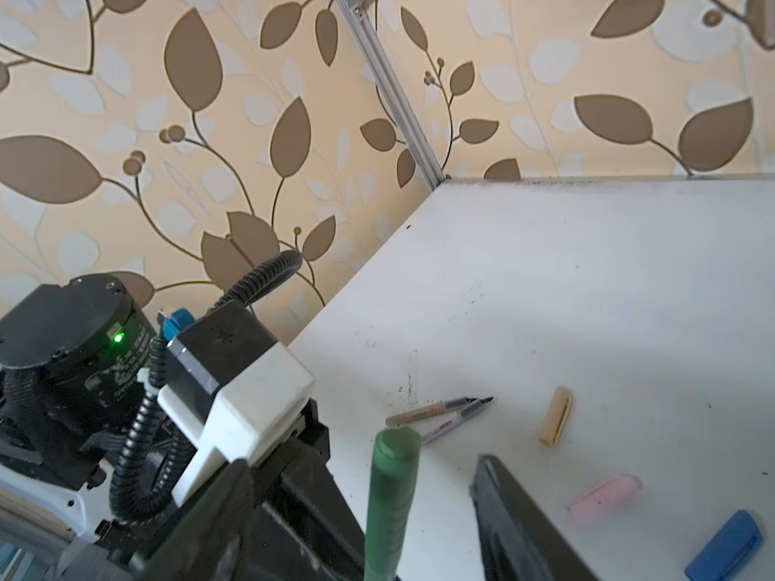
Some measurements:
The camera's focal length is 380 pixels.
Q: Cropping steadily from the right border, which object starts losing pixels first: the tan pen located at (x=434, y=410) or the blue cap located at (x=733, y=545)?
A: the blue cap
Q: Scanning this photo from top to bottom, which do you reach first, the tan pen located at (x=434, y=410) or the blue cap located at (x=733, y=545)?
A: the tan pen
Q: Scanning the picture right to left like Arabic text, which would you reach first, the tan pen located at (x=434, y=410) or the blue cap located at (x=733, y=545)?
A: the blue cap
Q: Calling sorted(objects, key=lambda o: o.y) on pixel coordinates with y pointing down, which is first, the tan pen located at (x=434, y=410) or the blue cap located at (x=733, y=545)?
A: the tan pen
